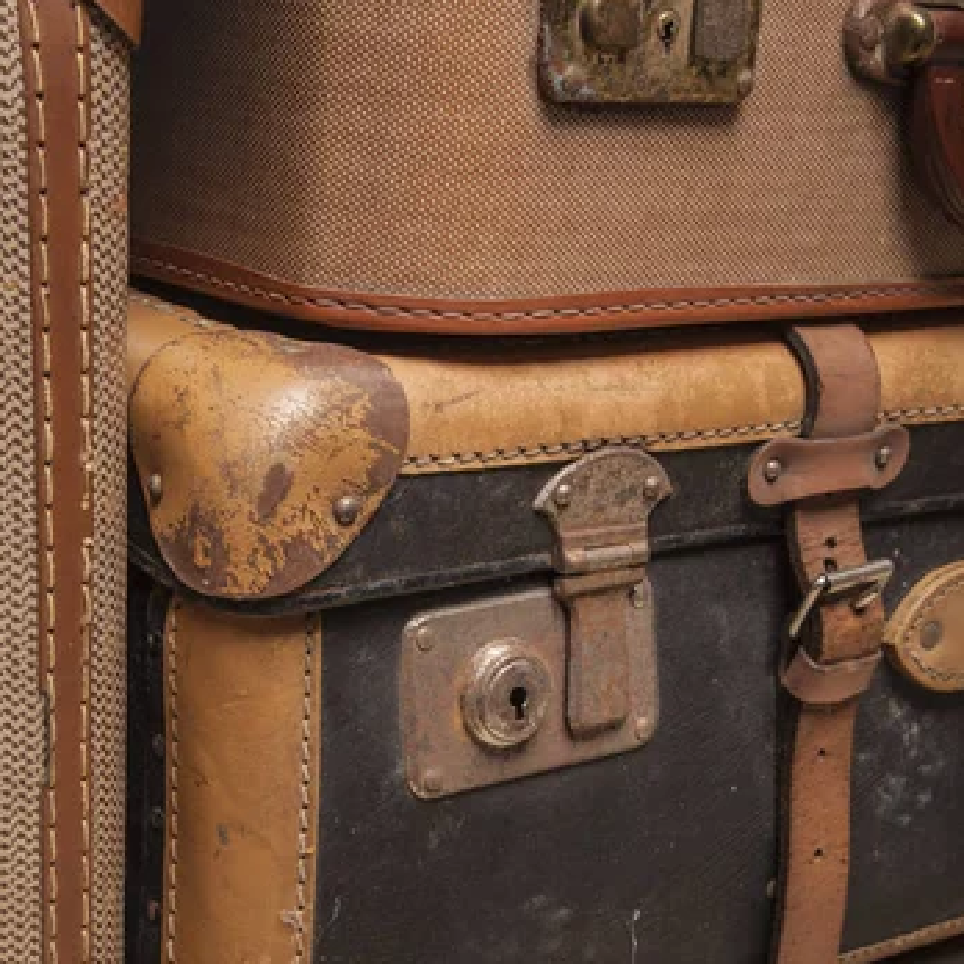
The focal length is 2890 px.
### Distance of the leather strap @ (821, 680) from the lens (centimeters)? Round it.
75 cm.

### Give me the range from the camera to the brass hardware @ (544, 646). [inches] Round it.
28 in.

